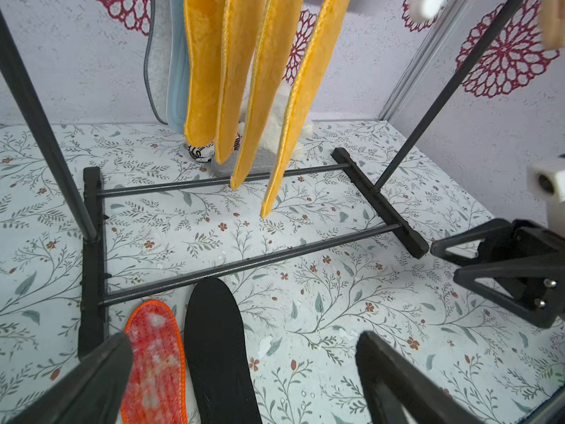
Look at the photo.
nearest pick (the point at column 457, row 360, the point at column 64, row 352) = point at column 64, row 352
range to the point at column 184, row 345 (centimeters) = 28.2
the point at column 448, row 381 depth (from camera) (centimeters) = 37.4
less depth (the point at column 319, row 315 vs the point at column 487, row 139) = point at column 319, row 315
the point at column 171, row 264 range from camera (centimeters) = 34.4
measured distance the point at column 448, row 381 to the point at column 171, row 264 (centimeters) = 43.1
